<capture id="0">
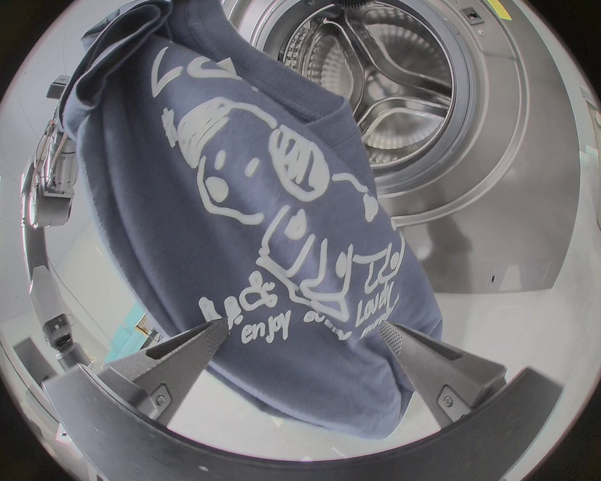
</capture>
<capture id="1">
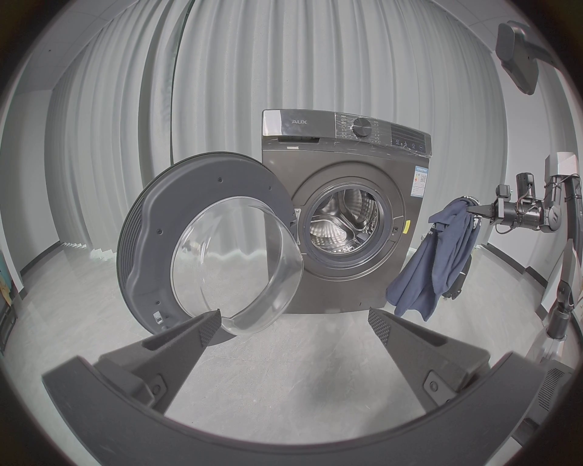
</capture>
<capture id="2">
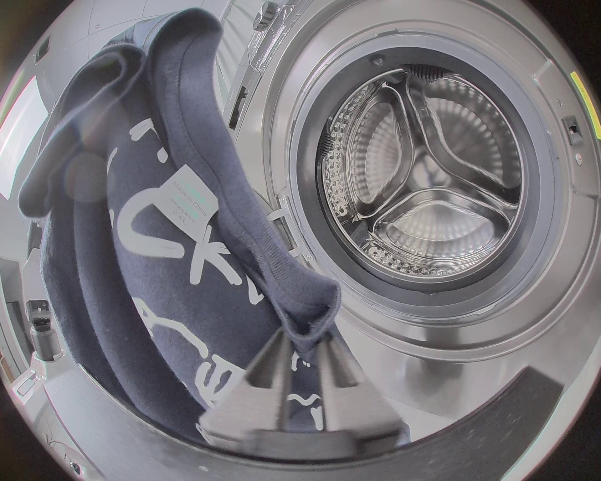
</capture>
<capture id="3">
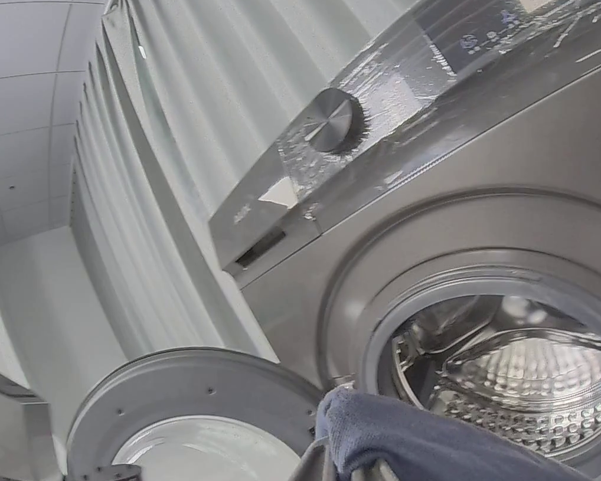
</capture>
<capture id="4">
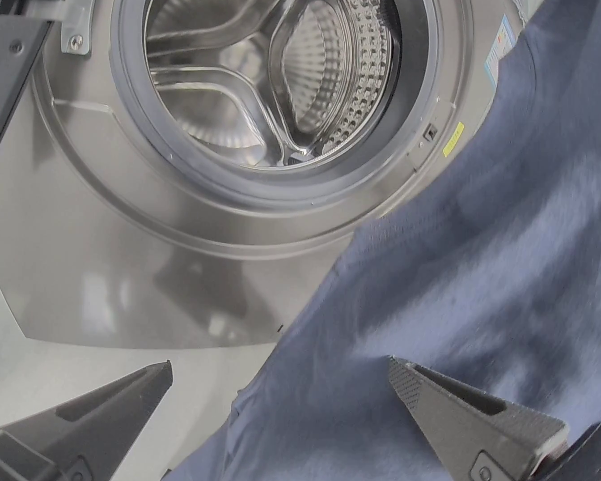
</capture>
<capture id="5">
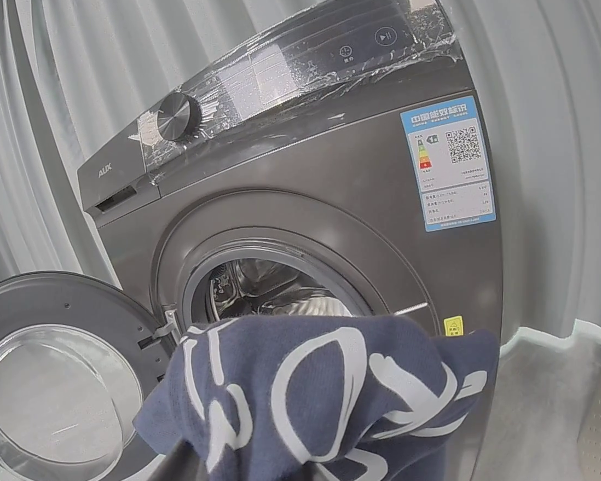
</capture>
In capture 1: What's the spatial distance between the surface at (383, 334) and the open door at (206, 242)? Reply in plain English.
Close to 270 mm.
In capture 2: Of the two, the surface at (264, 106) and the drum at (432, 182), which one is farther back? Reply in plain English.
The drum at (432, 182) is deeper.
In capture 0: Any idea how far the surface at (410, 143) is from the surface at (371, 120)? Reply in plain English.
It comes to 129 mm.
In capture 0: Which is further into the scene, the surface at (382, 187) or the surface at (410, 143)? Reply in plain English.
The farther one is the surface at (410, 143).
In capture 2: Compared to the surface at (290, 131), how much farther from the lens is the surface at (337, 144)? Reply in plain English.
by 228 mm
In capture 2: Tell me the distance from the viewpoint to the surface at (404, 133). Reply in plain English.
About 306 mm.
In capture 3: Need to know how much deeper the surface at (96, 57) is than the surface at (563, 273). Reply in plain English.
It's 1628 mm farther away.
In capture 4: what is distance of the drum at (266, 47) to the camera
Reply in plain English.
About 358 mm.
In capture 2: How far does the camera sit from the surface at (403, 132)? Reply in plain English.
309 mm from the camera.
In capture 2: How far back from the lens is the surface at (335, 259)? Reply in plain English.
The depth is 262 mm.
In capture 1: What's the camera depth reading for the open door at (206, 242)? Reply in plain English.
Looks like 250 mm.
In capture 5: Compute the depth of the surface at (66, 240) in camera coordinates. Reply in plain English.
That's 1096 mm.
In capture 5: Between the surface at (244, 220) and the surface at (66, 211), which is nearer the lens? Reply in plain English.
That would be the surface at (244, 220).
